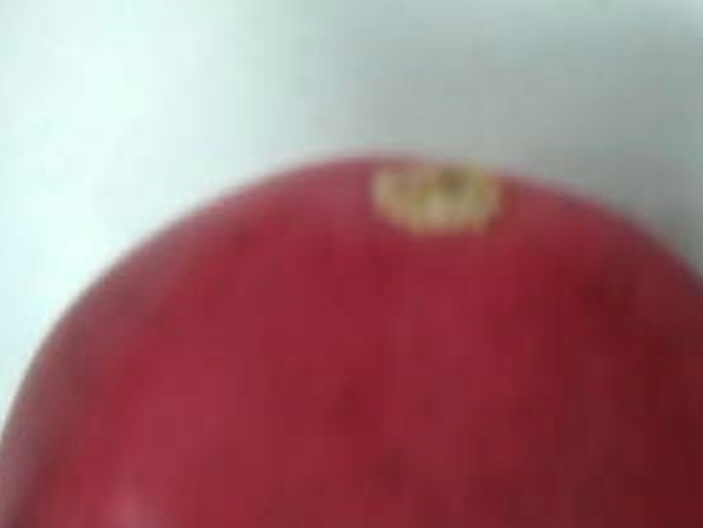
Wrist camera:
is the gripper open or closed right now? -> can't tell, since no fingers or jaws are visible in the photo.
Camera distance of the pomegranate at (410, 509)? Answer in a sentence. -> The distance from the camera to the pomegranate at (410, 509) comes out to 8 centimeters.
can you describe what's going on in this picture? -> it's a blurry close-up of a round, deep red object that looks like a pomegranate, with a small yellowish scar near its top. the background is plain, pale white and grey. the object is cut off by the edges of the photo.
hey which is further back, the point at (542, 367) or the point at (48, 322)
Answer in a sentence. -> Of the point at (542, 367) and the point at (48, 322), the camera is farther from the point at (48, 322).
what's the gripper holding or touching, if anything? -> can't tell, no gripper in view
